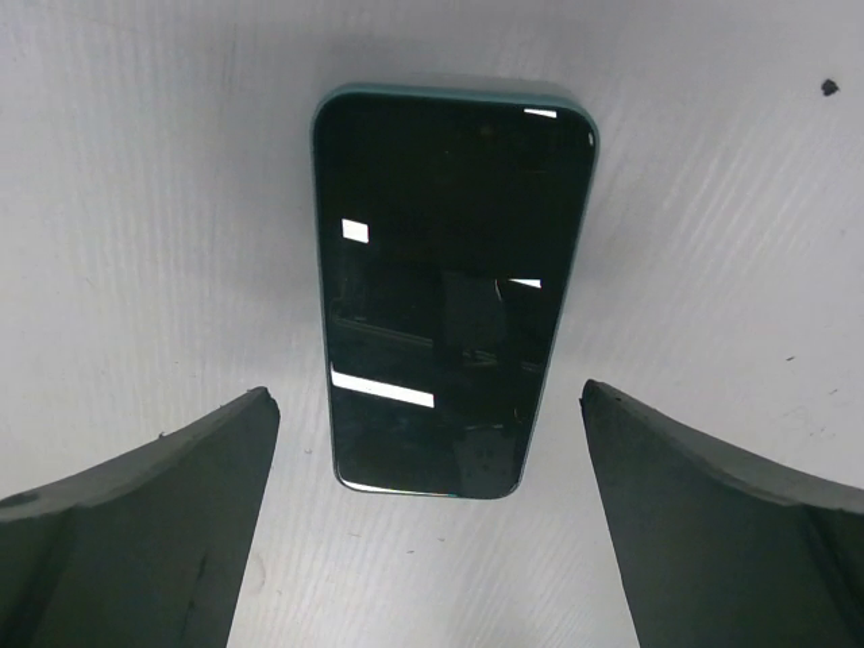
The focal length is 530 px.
<question>fingertips to the phone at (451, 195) under 4.1 centimetres? (yes/no)</question>
<answer>no</answer>
